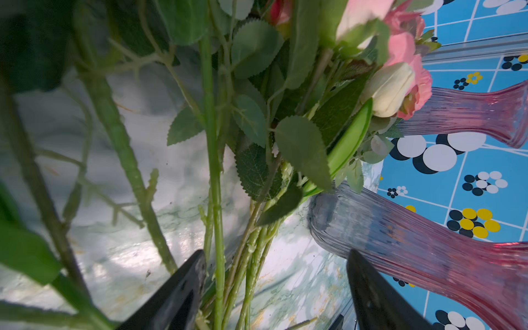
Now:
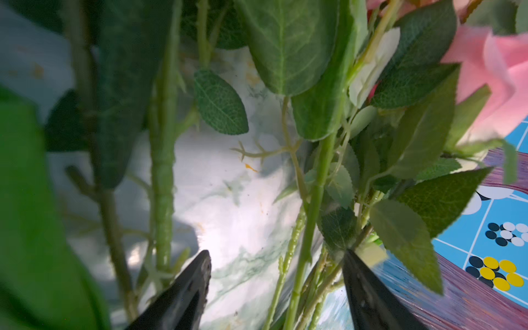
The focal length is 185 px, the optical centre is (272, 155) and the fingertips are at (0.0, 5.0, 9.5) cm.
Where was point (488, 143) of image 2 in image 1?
[368, 26]
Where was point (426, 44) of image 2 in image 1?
out of view
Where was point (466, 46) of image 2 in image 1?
out of view
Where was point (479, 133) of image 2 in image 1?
[356, 16]
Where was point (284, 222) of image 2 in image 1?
[199, 175]
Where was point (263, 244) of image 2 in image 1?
[171, 198]
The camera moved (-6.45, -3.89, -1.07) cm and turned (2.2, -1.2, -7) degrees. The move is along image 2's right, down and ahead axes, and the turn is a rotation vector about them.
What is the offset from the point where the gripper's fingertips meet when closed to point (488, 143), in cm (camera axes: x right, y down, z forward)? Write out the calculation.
Match in image 1: (368, 26)
Lens distortion: small
Without the rotation = (368, 26) rotated by (-2.2, 1.2, 7) degrees = (385, 47)
Disparity in x = 385 - 488 = -103 px
Pixels from centre = 385 - 272 = 113 px
Depth = (focal length · move right - pixels from centre · move ahead) / disparity = (185 · (-6.45) - 113 · (-1.07)) / (-103) = (-1193.25 - (-120.91)) / (-103) = -1072.34 / (-103) = 10.4 cm
Right of the camera = (x - centre x) · depth / focal length = (488 - 272) · 10.4 / 185 = 12.1 cm
Down from the camera = (y - centre y) · depth / focal length = (143 - 155) · 10.4 / 185 = -0.7 cm
Offset = (right, down, depth) - fingertips = (12.1, -0.7, 10.4) - (0.0, 5.0, 9.5) = (12.1, -5.7, 0.9) cm
Between the fingers? no
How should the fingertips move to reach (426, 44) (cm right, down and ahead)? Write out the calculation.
Match in image 1: out of view, so can't triangulate
Depth by eye ≈ 10.4 cm
Right of the camera ≈ 8.7 cm
Down from the camera ≈ -5.9 cm
Offset = (right, down, depth) - fingertips = (8.7, -5.9, 10.4) - (0.0, 5.0, 9.5) = (8.7, -10.9, 0.9) cm
Between the fingers? no
